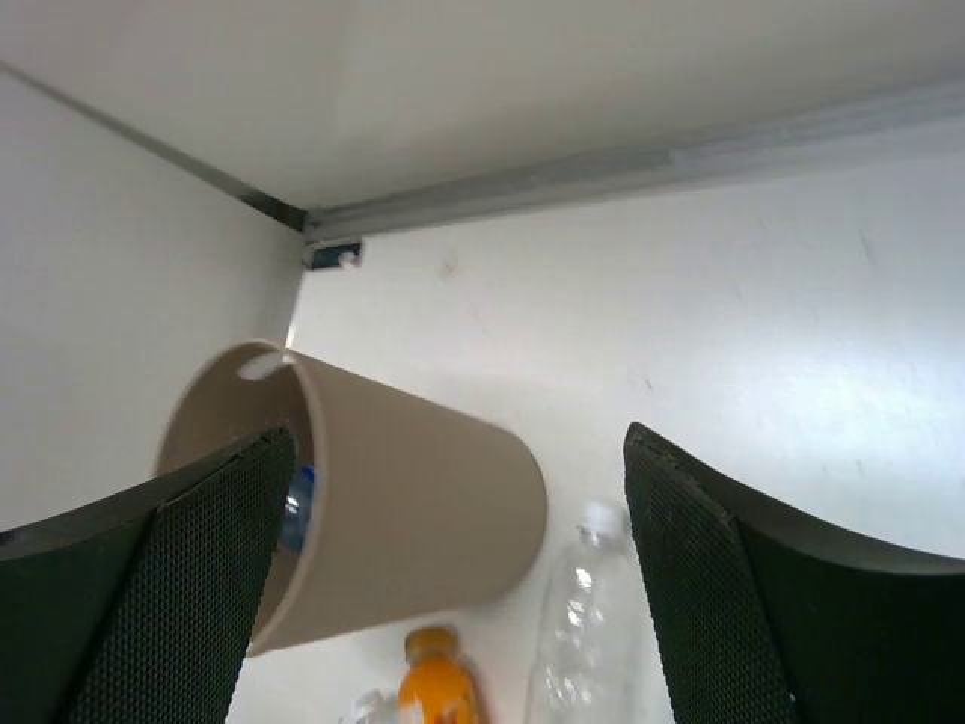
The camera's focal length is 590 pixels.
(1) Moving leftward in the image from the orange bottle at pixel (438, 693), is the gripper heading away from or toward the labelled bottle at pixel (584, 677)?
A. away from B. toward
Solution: A. away from
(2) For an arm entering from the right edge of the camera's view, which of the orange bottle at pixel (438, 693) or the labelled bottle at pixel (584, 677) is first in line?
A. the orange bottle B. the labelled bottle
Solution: B. the labelled bottle
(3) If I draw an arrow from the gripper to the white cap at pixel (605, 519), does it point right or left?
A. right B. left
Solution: A. right
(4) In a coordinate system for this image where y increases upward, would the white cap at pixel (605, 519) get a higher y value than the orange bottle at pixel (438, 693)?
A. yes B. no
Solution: A. yes
